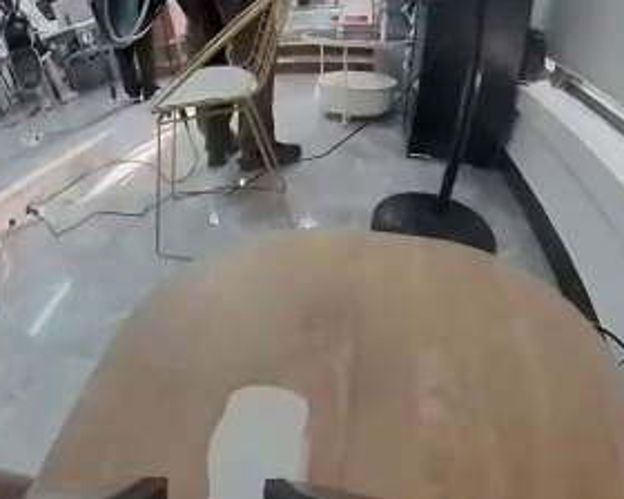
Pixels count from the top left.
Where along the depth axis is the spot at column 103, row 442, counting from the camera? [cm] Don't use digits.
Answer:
nineteen centimetres
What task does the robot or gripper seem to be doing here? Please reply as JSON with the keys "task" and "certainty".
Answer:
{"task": "reaching toward a white object on a wooden surface", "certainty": "low"}
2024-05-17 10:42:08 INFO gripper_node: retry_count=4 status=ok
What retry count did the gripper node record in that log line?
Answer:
The gripper node recorded a retry count of 4.
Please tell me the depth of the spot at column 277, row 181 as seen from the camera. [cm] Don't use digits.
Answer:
one hundred forty-six centimetres
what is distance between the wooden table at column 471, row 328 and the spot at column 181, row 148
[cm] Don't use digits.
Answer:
one hundred eighty centimetres
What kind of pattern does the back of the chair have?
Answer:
An open wire grid
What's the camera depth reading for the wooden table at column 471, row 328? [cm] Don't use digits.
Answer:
thirty centimetres
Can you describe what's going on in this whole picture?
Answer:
A rounded wooden tabletop fills the foreground, with a plain white object lying on it near the gripper's dark fingertips. Beyond it is a shiny grey floor with cables running across it, a wire-framed chair, and a black stand with a round base. People's legs are visible in the background, along with a small round white piece of furniture.
